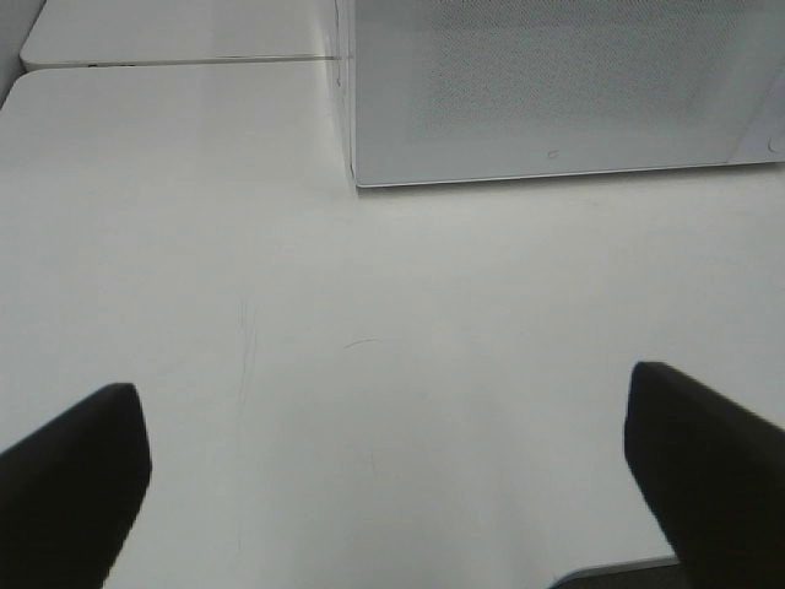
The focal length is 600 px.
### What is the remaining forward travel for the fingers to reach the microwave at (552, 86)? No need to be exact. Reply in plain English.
It's 40 cm.

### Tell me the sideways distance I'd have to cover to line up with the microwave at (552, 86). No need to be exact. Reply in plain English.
14 cm right, approximately.

